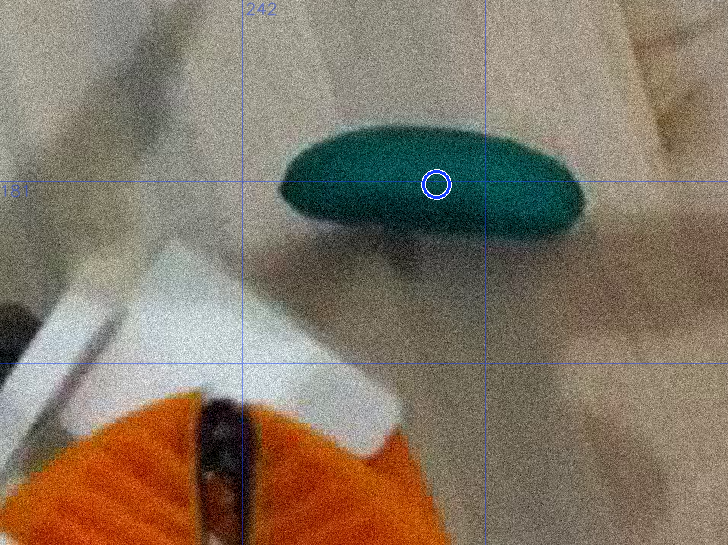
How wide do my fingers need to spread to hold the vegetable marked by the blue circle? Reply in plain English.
I'd say 0.032 m.
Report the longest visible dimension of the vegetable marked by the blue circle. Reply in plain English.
0.090 m.
